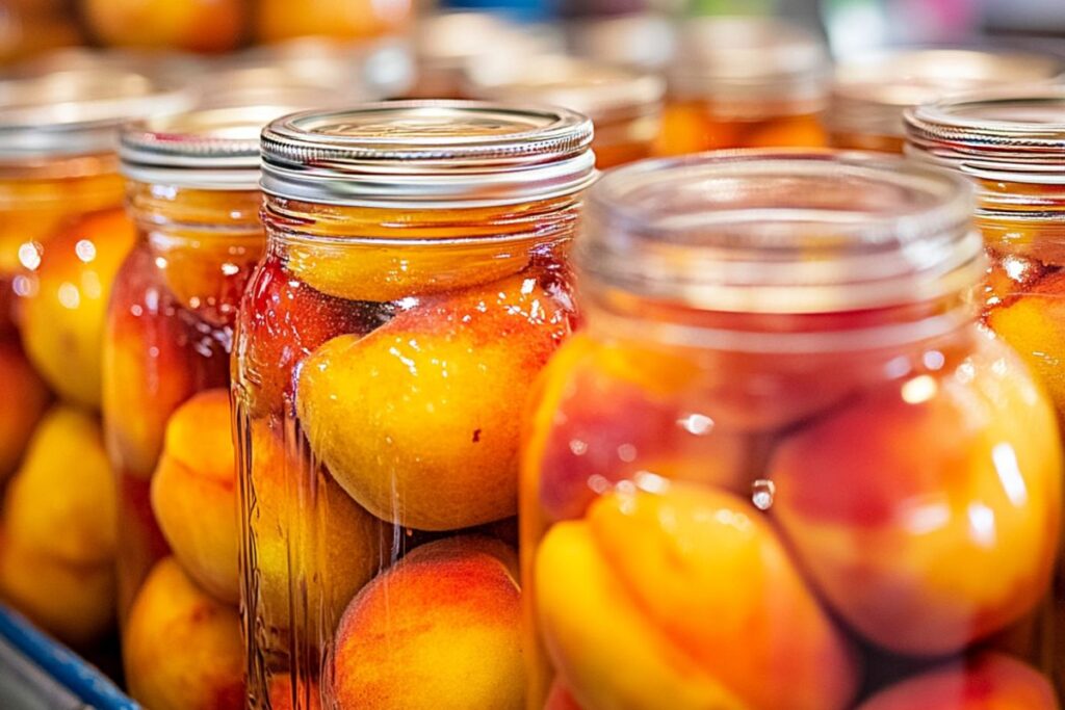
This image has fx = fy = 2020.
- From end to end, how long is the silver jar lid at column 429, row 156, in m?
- Around 0.083 m, longest side.
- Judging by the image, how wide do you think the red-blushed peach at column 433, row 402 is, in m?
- 0.058 m or so.
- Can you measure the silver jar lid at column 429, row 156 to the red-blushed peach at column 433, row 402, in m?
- That's roughly 0.062 m.
